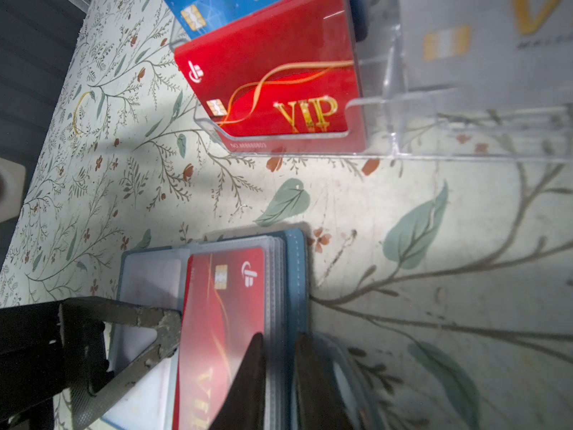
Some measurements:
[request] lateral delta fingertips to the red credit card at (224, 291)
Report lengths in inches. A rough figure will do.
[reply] Maybe 1 in left.
